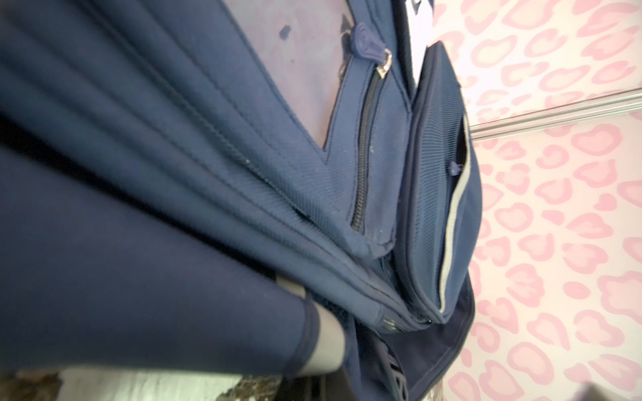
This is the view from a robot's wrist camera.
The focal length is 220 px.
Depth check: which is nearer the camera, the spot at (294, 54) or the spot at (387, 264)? Pretty sure it's the spot at (294, 54).
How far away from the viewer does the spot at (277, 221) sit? It's about 67 mm away.
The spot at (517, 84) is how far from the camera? Somewhere near 496 mm.
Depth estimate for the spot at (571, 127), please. Looks like 539 mm.
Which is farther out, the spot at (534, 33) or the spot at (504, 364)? Farther: the spot at (504, 364)
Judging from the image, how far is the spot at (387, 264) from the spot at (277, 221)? The distance is about 90 mm.
